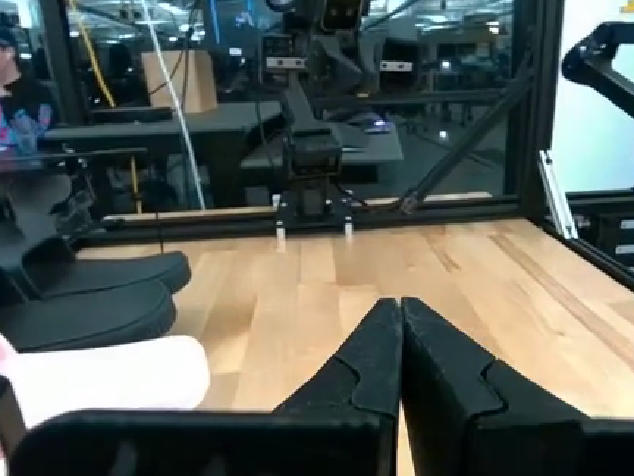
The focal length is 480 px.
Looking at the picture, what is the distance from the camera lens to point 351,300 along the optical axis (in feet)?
1.761

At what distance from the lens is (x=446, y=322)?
8.6cm

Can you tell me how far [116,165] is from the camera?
110.2 cm

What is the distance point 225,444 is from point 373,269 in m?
0.584

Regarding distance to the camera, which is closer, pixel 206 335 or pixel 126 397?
pixel 126 397

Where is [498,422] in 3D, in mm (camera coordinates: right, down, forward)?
(20, 21, 52)

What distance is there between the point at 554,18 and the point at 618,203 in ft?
1.031

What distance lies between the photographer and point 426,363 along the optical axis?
0.243 feet

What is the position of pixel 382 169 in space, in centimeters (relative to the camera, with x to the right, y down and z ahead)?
(14.2, -14.7, 101.6)

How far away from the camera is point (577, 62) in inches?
27.94

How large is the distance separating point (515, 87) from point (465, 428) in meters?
0.750

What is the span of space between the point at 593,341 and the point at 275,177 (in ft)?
2.357

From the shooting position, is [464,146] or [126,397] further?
[464,146]

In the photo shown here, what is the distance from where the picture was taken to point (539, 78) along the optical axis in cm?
69.1

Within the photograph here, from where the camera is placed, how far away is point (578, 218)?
0.757 metres

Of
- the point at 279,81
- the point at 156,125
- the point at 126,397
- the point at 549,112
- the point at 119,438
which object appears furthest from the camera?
the point at 156,125

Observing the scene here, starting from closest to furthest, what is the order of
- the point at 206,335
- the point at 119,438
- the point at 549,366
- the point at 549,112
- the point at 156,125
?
the point at 119,438 < the point at 549,366 < the point at 206,335 < the point at 549,112 < the point at 156,125

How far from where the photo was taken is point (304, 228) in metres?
0.759

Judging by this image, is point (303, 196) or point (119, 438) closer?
point (119, 438)

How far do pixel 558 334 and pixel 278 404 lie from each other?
270 millimetres

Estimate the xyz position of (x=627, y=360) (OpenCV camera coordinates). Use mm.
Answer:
(267, 106, 387)

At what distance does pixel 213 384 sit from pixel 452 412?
37.8cm

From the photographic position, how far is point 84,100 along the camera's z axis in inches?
45.53
